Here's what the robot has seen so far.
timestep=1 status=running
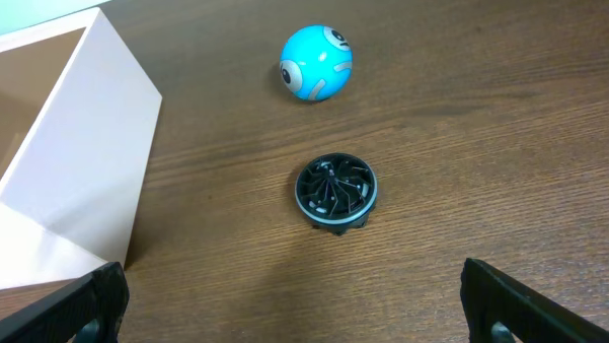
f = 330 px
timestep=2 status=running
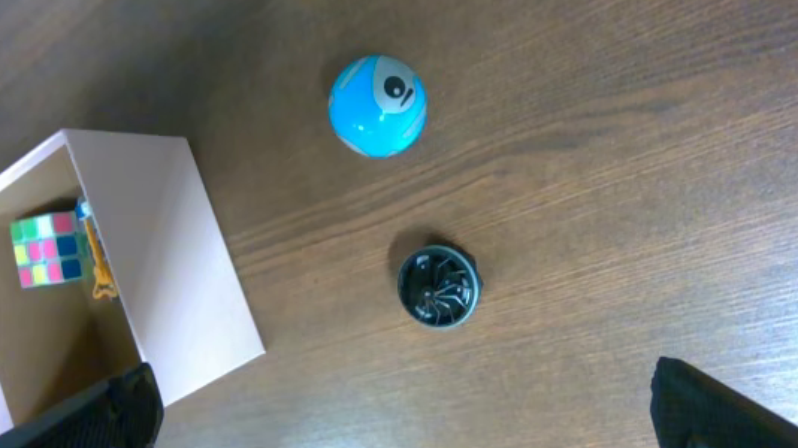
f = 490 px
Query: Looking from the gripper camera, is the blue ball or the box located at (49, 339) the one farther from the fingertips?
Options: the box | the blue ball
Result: the box
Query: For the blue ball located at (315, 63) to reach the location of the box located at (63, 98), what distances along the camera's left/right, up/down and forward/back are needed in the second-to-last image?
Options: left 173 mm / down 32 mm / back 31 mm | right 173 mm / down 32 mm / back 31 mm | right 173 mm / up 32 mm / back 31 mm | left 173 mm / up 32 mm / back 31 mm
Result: left 173 mm / down 32 mm / back 31 mm
